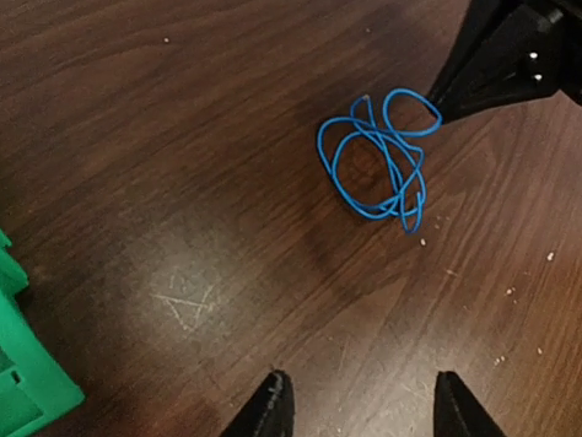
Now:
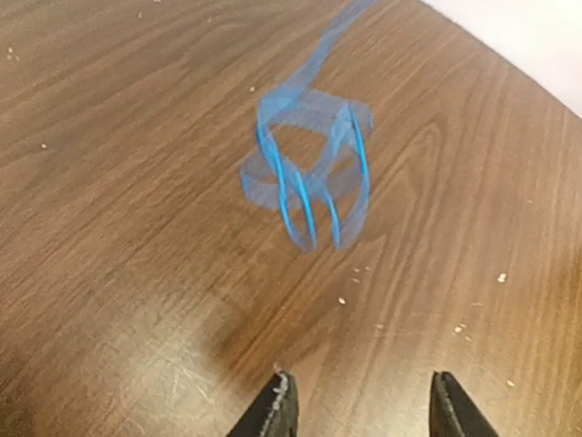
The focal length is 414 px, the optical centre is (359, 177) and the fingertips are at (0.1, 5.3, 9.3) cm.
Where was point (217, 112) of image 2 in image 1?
[336, 44]
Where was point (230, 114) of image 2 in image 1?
[347, 49]
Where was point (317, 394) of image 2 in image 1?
[390, 320]
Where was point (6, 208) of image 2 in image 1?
[123, 92]
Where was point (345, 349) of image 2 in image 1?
[420, 284]
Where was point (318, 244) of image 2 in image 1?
[409, 189]
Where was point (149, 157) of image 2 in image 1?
[270, 72]
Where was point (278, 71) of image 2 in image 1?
[392, 18]
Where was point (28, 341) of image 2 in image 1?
[132, 226]
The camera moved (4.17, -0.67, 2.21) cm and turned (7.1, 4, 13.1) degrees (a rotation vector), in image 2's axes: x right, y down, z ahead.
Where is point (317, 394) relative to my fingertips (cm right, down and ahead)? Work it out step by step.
Match in image 1: (390, 320)
Lens distortion: too large to triangulate
Estimated depth: about 17.8 cm
Right of the camera: about -2.0 cm
Down from the camera: about 10.4 cm
From the fingertips = (right, down, depth) - fingertips = (-2.0, 10.4, 17.8) - (0.1, 5.3, 9.3) = (-2.1, 5.1, 8.5) cm
Between the fingers? no
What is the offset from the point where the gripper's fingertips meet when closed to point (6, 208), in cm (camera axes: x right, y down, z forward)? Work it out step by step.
Match in image 1: (123, 92)
Lens distortion: too large to triangulate
Estimated depth: about 15.9 cm
Right of the camera: about -18.1 cm
Down from the camera: about 1.6 cm
From the fingertips = (right, down, depth) - fingertips = (-18.1, 1.6, 15.9) - (0.1, 5.3, 9.3) = (-18.2, -3.7, 6.6) cm
Between the fingers? no
